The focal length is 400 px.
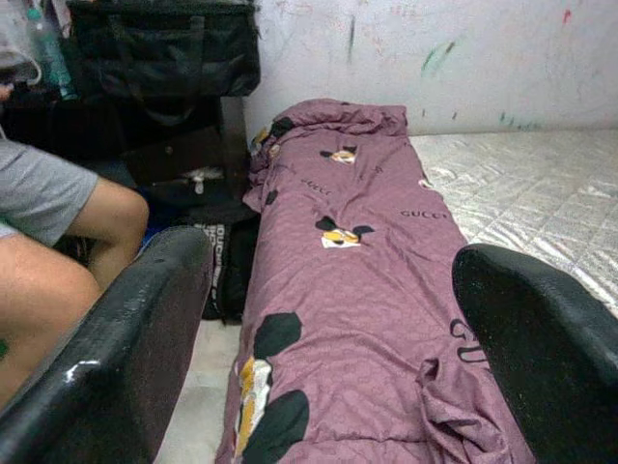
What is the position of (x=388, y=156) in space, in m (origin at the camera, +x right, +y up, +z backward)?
(0.233, 0.226, -1.197)

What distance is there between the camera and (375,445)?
426 millimetres

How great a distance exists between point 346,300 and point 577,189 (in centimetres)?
77.7

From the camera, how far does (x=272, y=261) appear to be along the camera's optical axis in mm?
788

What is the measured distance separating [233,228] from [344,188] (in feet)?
1.172

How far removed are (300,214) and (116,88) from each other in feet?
1.825

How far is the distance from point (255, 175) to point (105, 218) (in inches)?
25.12

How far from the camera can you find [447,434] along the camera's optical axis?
383 millimetres

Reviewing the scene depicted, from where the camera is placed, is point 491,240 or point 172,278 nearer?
point 172,278

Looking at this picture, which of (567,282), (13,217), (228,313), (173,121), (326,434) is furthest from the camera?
(228,313)

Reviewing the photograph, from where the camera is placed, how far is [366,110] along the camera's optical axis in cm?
136.5

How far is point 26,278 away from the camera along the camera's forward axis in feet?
1.661

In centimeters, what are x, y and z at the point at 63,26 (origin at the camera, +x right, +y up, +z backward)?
(-66.3, 54.2, -104.2)

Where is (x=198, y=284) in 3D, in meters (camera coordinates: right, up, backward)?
(-0.026, -0.013, -0.091)

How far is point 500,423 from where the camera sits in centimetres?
37.8

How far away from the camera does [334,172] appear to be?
1.105 m

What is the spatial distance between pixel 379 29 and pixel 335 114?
0.317 metres

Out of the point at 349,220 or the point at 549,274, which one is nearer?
the point at 549,274

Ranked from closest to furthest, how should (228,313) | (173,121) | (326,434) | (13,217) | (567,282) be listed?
(567,282), (326,434), (13,217), (173,121), (228,313)

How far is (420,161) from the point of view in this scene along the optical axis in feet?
4.065

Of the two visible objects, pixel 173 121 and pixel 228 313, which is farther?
pixel 228 313

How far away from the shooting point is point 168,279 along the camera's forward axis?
0.072 meters
